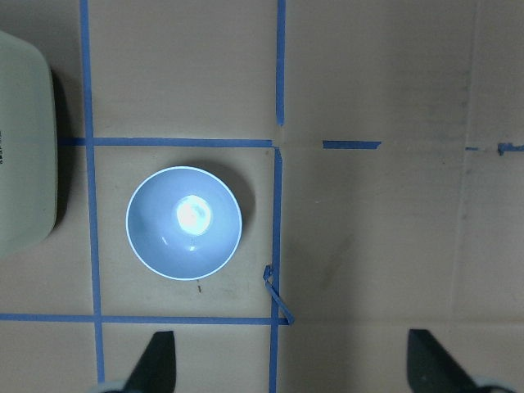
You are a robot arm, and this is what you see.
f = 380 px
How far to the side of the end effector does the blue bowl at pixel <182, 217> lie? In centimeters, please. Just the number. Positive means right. -12
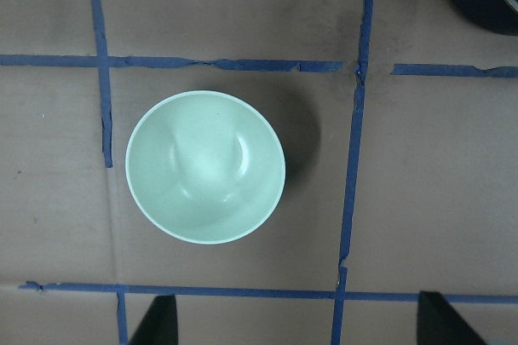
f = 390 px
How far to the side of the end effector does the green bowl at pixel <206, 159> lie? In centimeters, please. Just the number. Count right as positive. -7
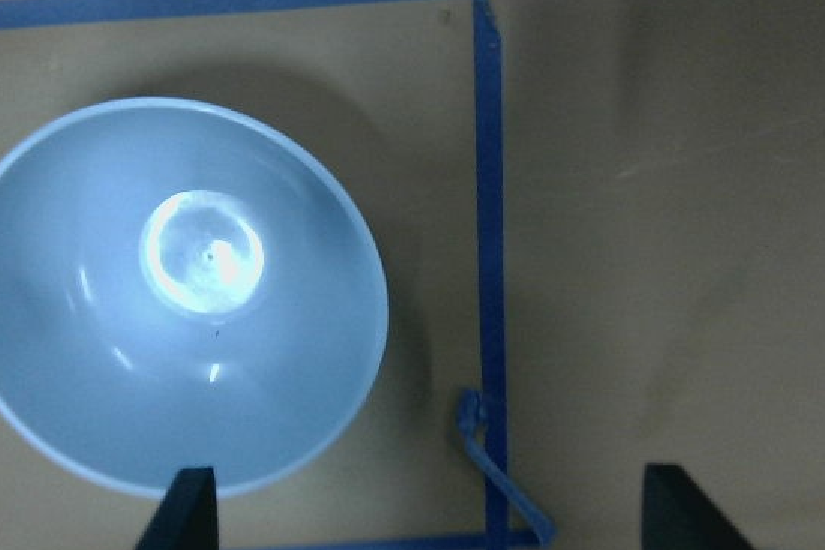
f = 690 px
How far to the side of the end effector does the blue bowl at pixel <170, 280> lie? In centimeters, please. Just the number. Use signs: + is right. -9
